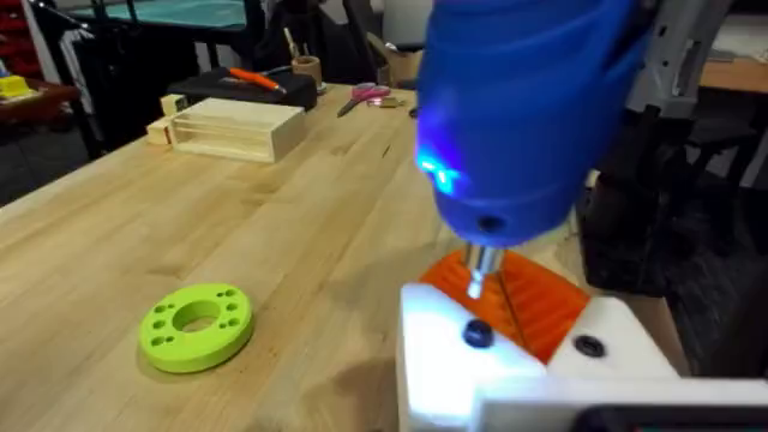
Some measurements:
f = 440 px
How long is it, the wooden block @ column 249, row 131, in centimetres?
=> 20.6 cm.
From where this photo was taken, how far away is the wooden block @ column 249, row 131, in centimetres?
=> 65.3 cm.
